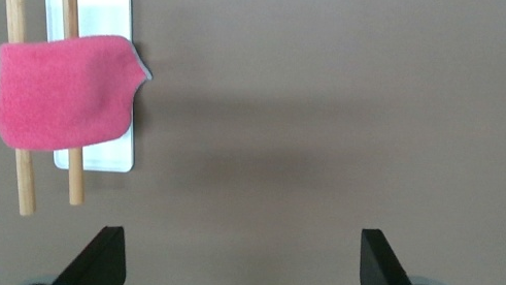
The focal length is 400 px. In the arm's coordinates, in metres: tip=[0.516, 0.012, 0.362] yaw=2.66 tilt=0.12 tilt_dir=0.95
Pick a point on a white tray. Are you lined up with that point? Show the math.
White tray: at (105, 8)
Going straight down, the gripper lands at: (266, 74)
Offset right in the picture ≈ -0.202 m
Offset up in the picture ≈ 0.090 m
Picture right, in the arm's axes = (cos(yaw), sin(yaw)) = (cos(2.66), sin(2.66)) = (-0.886, 0.463)
Picture up, in the arm's axes = (-sin(yaw), cos(yaw)) = (-0.463, -0.886)
Move = offset right * picture right + offset up * picture up = -0.202 * (-0.886, 0.463) + 0.090 * (-0.463, -0.886) = (0.137, -0.173) m
New position = tip + move = (0.516, 0.012) + (0.137, -0.173) = (0.653, -0.161) m
Length of the move = sqrt(0.137^2 + (-0.173)^2) = 0.221 m
Lined up (within 0.02 m)? 0.221 >= 0.02, so no
